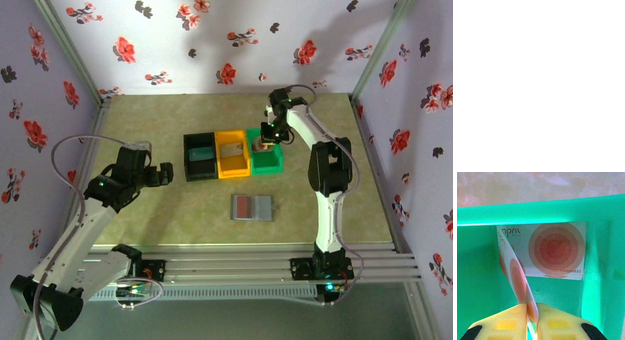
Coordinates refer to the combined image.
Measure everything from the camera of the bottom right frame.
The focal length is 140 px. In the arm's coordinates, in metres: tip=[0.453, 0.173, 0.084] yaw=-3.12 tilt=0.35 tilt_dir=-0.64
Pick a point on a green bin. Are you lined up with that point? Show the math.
Green bin: pixel (462, 259)
Where the gripper would land: (545, 278)
Offset right in the picture ~ -0.058 m
Offset up in the picture ~ 0.031 m
Picture right, in the arm's axes = (cos(yaw), sin(yaw)) = (cos(-3.12), sin(-3.12)) = (-1.000, -0.022)
Picture up, in the arm's axes = (-sin(yaw), cos(yaw)) = (0.022, -1.000)
Move = offset right * picture right + offset up * picture up = -0.058 * (-1.000, -0.022) + 0.031 * (0.022, -1.000) = (0.059, -0.030) m
Goal = tip + move = (0.453, 0.173) + (0.059, -0.030) = (0.512, 0.143) m
Length of the move = sqrt(0.059**2 + (-0.030)**2) = 0.066 m
Lined up (within 0.02 m)? 0.066 >= 0.02, so no
